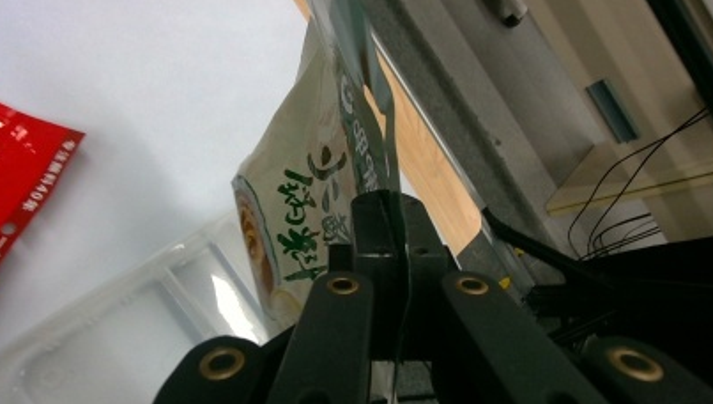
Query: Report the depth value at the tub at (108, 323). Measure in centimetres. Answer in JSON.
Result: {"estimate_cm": 27}
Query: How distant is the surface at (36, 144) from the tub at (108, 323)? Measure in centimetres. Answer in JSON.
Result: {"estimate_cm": 14}
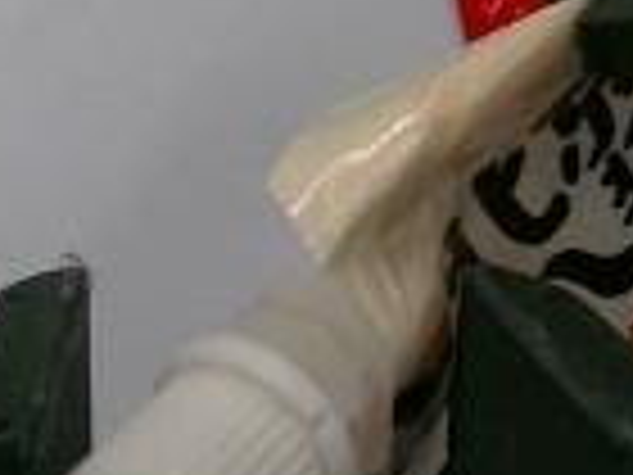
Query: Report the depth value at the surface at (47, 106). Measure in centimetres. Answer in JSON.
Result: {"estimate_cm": 30}
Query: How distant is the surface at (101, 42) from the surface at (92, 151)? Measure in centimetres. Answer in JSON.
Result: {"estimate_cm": 5}
